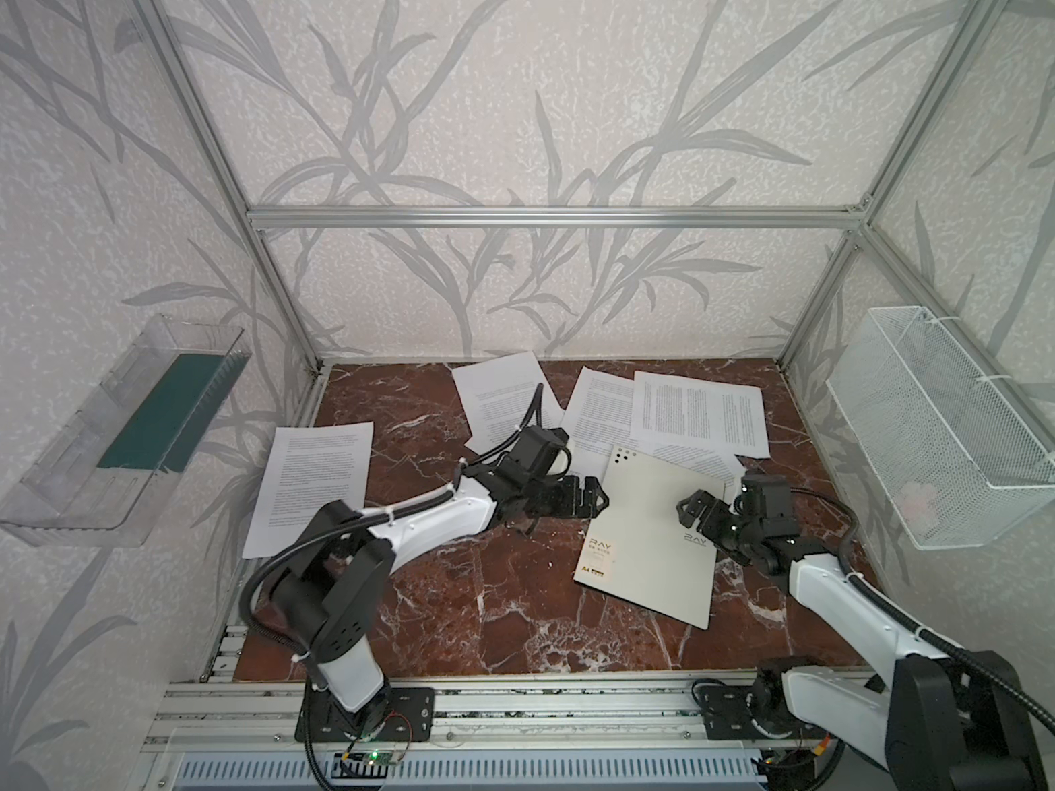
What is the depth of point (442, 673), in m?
0.80
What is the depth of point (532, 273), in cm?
109.1
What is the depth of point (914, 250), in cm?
88.0
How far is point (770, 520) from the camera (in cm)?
69.0
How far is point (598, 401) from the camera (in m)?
1.16
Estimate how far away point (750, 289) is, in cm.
113.1
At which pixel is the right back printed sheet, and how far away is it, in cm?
(728, 418), 113.8 cm
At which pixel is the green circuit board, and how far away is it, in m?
(375, 758), 0.720 m
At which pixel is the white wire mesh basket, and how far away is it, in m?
(941, 465), 0.800 m
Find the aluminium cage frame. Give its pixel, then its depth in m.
(257, 567), 0.929 m
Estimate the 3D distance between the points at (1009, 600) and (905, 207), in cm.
66.5
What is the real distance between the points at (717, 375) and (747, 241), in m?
0.32
